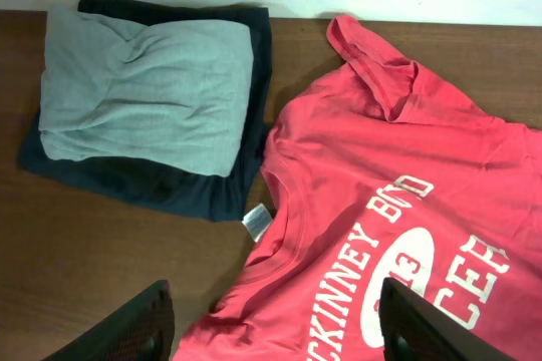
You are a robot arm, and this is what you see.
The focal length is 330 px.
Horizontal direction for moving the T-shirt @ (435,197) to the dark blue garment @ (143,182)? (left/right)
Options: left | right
left

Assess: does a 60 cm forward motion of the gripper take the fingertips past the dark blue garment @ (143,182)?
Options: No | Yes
Yes

